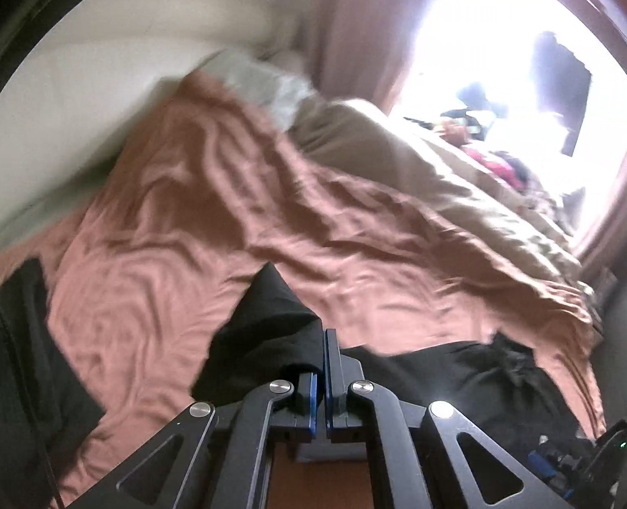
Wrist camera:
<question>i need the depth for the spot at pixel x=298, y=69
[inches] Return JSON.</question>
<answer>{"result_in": 36.0}</answer>
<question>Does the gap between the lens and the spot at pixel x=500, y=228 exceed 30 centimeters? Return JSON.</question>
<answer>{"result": true}</answer>
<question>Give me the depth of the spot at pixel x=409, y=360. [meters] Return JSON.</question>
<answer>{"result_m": 0.327}</answer>
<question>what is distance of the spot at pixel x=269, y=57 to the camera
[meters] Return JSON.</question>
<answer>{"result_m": 0.883}</answer>
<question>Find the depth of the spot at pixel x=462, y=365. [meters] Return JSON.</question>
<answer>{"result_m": 0.347}</answer>
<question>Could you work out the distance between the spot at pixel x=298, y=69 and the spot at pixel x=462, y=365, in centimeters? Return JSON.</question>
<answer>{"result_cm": 119.7}</answer>
